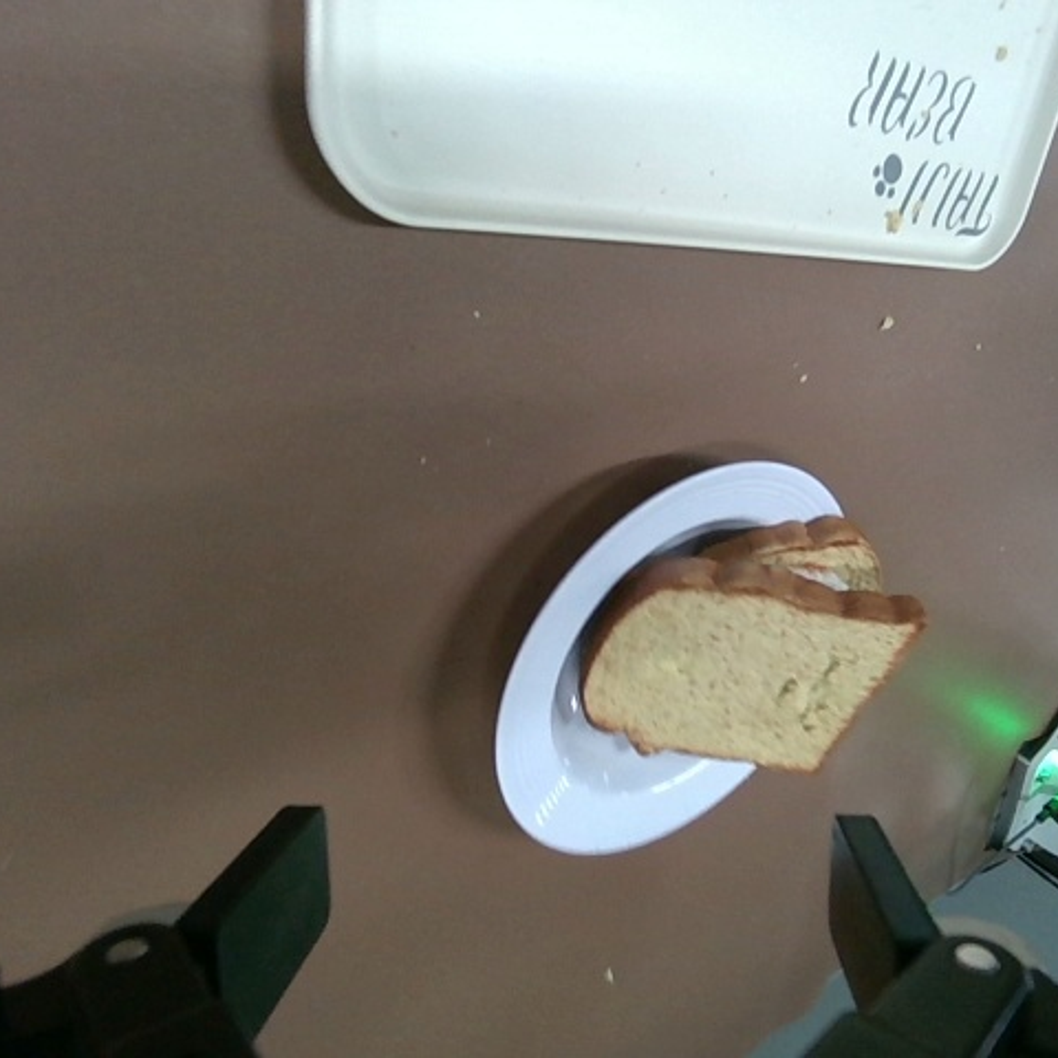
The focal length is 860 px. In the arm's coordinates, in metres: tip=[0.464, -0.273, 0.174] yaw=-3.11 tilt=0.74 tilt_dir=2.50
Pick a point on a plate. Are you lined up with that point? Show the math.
Plate: at (865, 131)
Going straight down, the gripper lands at: (290, 507)
Error right in the image ≈ 0.270 m
Error up in the image ≈ 0.103 m
Image right, in the arm's axes = (cos(yaw), sin(yaw)) = (cos(-3.11), sin(-3.11)) = (-1.000, -0.032)
Image up, in the arm's axes = (-sin(yaw), cos(yaw)) = (0.032, -1.000)
Move = error right × image right + error up × image up = 0.270 × (-1.000, -0.032) + 0.103 × (0.032, -1.000) = (-0.267, -0.112) m
Goal = tip + move = (0.464, -0.273) + (-0.267, -0.112) = (0.197, -0.385) m
Length of the move = √((-0.267)² + (-0.112)²) = 0.290 m
Lined up (within 0.02 m)? 0.290 ≥ 0.02, so no
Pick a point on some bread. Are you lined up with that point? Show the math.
Bread: at (719, 660)
Going straight down, the gripper lands at: (290, 507)
Error right in the image ≈ 0.154 m
Error up in the image ≈ -0.107 m
Image right, in the arm's axes = (cos(yaw), sin(yaw)) = (cos(-3.11), sin(-3.11)) = (-1.000, -0.032)
Image up, in the arm's axes = (-sin(yaw), cos(yaw)) = (0.032, -1.000)
Move = error right × image right + error up × image up = 0.154 × (-1.000, -0.032) + (-0.107) × (0.032, -1.000) = (-0.157, 0.102) m
Goal = tip + move = (0.464, -0.273) + (-0.157, 0.102) = (0.307, -0.171) m
Length of the move = √((-0.157)² + 0.102²) = 0.187 m
Lined up (within 0.02 m)? 0.187 ≥ 0.02, so no
